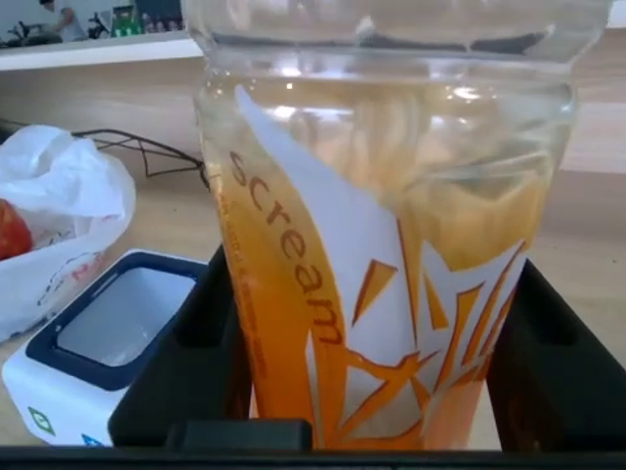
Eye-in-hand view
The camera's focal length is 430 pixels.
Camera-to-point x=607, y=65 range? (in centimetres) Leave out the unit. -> 37.9
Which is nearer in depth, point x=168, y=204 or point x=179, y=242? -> point x=179, y=242
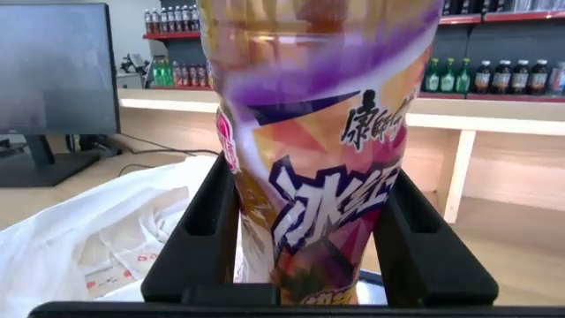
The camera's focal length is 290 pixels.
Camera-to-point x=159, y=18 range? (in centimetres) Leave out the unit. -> 212.2
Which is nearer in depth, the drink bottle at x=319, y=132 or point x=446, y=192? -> drink bottle at x=319, y=132
